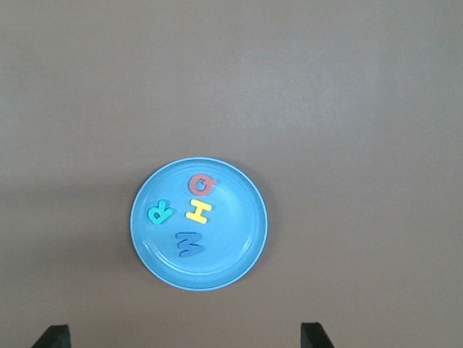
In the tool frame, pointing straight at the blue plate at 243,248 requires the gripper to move down.
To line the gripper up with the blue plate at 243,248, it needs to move 0.060 m right.
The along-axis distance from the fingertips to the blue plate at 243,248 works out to 0.412 m.
